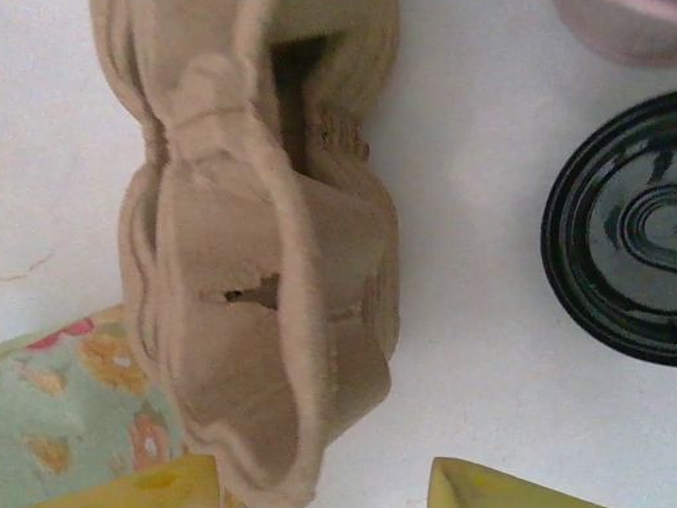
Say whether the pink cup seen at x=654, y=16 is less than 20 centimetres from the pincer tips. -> yes
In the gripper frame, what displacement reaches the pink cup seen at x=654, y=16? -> right 9.1 centimetres, up 7.8 centimetres, forward 9.3 centimetres
